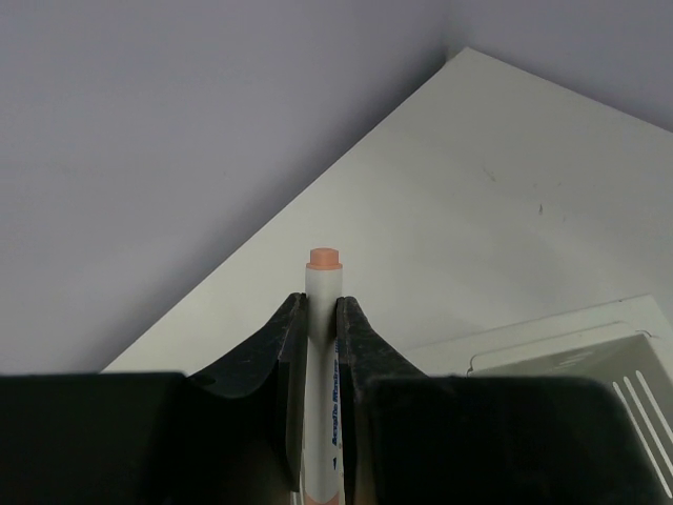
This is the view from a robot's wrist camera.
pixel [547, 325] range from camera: 0.180 m
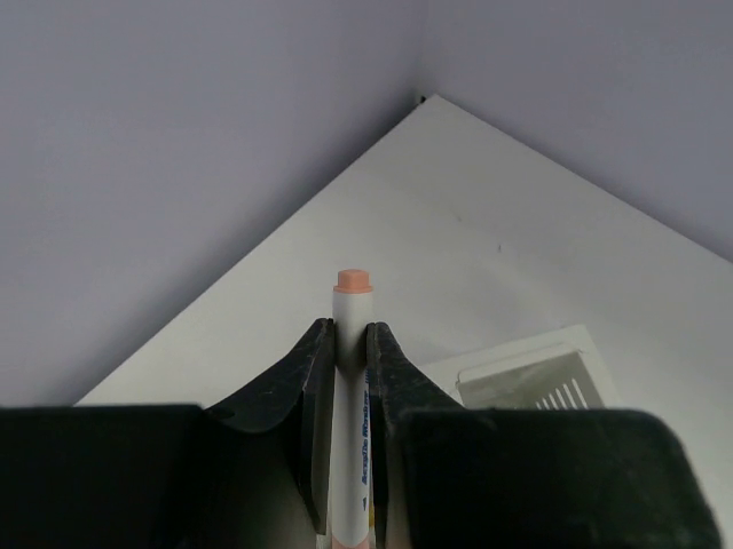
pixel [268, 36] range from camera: 0.336 m
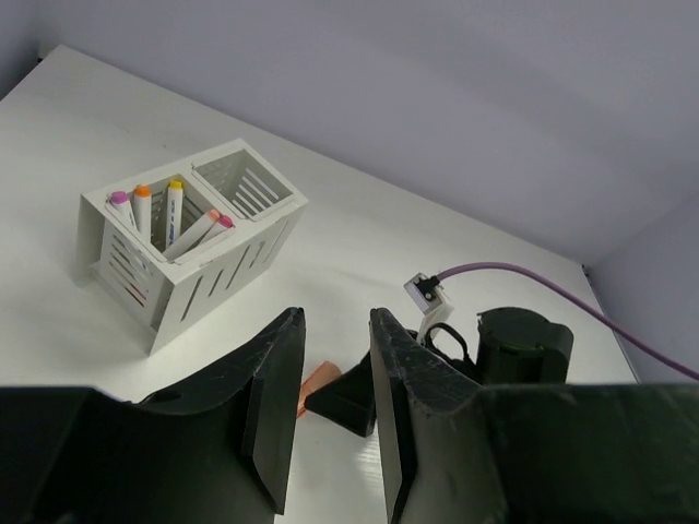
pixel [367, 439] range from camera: 0.466 m
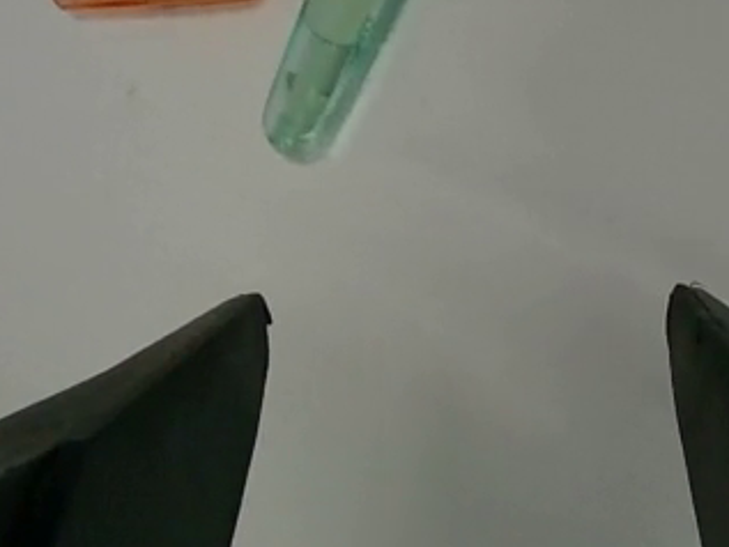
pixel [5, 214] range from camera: 0.339 m
